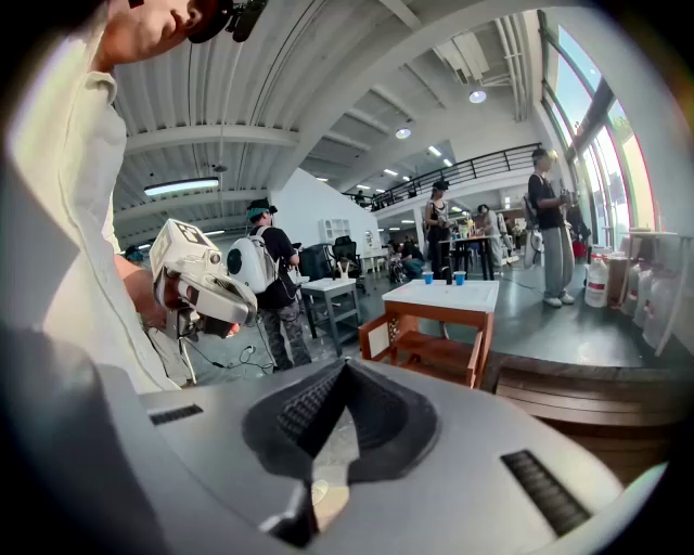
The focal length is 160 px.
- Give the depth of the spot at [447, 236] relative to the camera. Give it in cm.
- I'd say 200.4 cm.
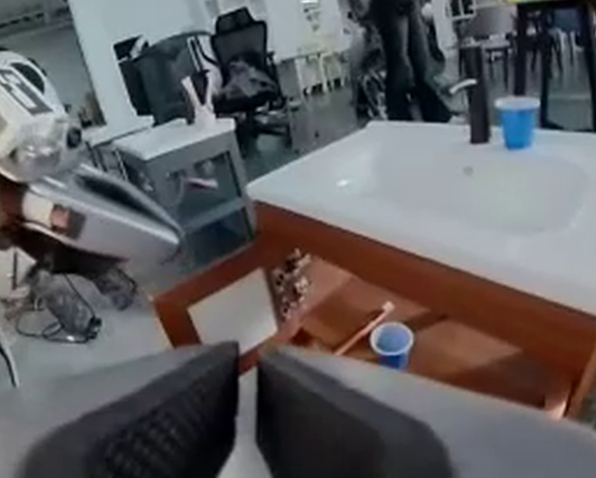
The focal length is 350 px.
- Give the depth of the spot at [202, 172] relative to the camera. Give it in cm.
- I'd say 181.8 cm.
